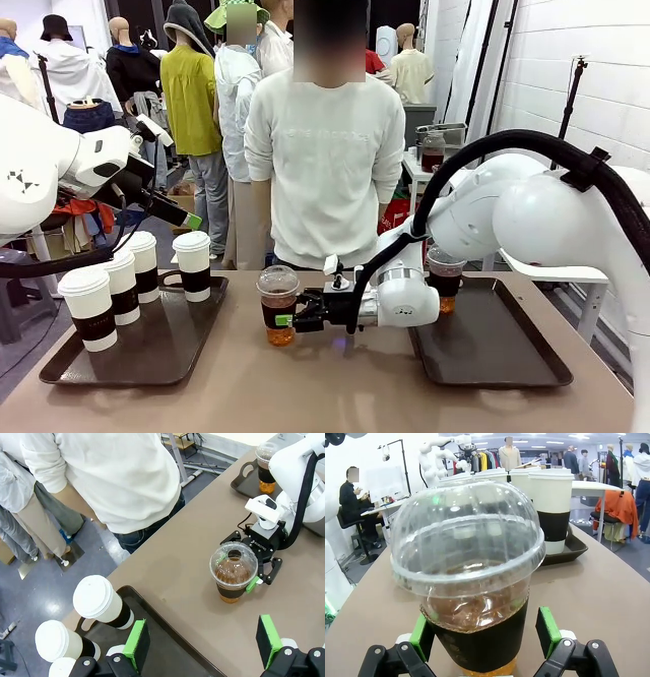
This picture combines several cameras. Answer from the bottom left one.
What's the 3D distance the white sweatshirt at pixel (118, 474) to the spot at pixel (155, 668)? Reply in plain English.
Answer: About 51.1 cm apart.
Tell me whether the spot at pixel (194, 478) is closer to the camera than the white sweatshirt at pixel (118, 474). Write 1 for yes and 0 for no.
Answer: 0
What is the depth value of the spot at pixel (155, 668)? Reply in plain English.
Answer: Its depth is about 43.1 cm.
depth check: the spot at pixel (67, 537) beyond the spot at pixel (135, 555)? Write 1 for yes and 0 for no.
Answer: 1
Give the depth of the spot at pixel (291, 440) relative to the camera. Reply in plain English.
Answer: The spot at pixel (291, 440) sits about 127.4 cm away.
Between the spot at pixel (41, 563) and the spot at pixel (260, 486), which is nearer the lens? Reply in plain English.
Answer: The spot at pixel (260, 486) is nearer.
